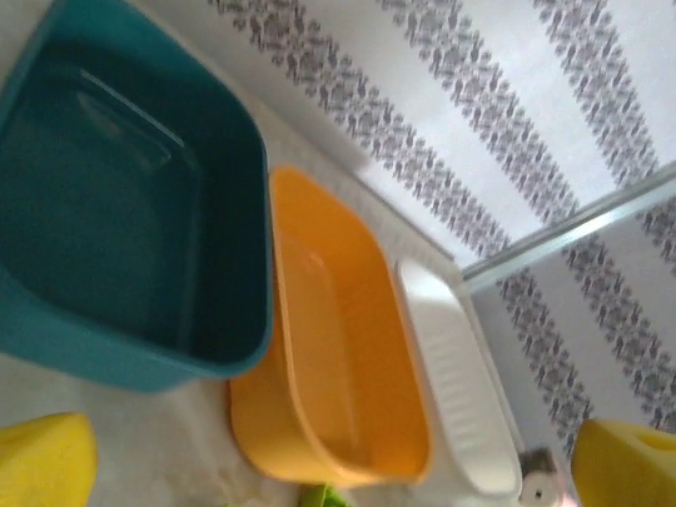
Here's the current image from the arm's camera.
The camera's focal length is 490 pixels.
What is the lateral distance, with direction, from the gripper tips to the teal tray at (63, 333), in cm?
About 10.8cm to the left, I think.
